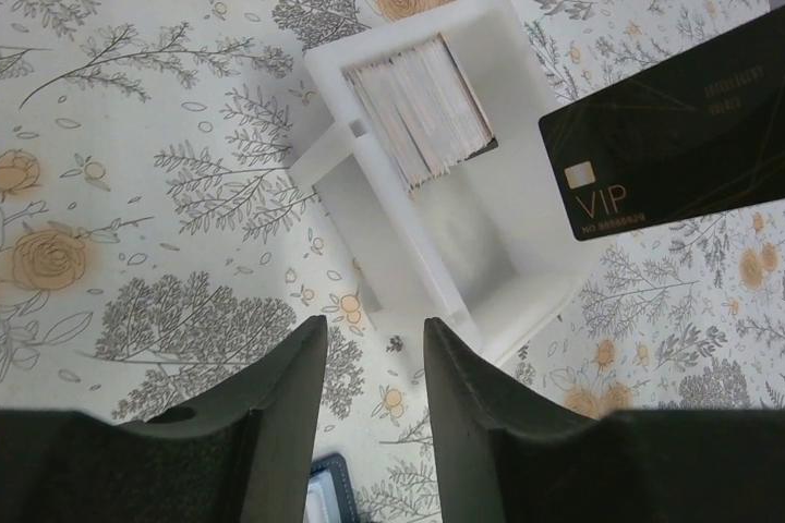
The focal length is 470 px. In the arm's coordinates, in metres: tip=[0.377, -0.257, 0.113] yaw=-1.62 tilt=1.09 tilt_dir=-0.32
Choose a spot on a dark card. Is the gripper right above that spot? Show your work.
Dark card: at (674, 149)
Where the gripper would land: (283, 329)
Error right in the image ≈ 0.088 m
Error up in the image ≈ 0.059 m
Image right, in the arm's axes = (cos(yaw), sin(yaw)) = (cos(-1.62), sin(-1.62)) = (-0.049, -0.999)
Image up, in the arm's axes = (-sin(yaw), cos(yaw)) = (0.999, -0.049)
Move = error right · image right + error up · image up = 0.088 · (-0.049, -0.999) + 0.059 · (0.999, -0.049) = (0.055, -0.091) m
Goal = tip + move = (0.377, -0.257) + (0.055, -0.091) = (0.432, -0.348) m
Distance to move = √(0.055² + (-0.091)²) = 0.106 m
Lined up (within 0.02 m)? 0.106 ≥ 0.02, so no
